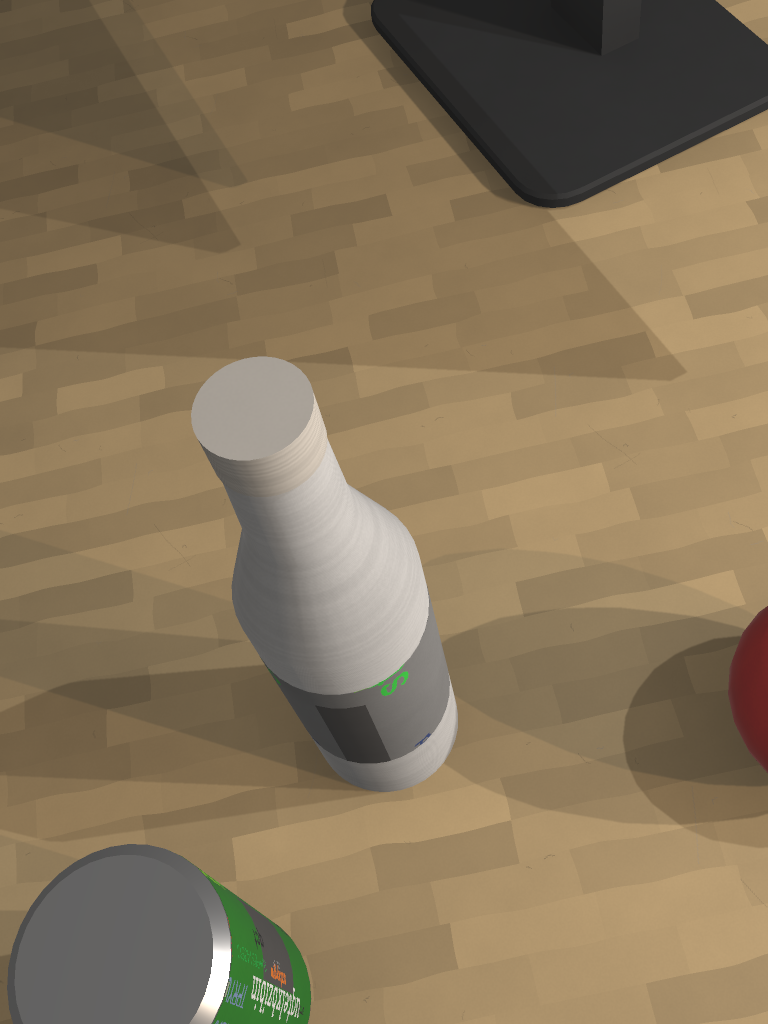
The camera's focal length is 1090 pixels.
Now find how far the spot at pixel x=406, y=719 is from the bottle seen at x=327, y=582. 9.8 cm.
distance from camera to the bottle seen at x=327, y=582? 30.4 cm.
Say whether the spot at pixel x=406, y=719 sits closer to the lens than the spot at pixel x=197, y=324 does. Yes.
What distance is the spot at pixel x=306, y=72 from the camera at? 67.0 cm.
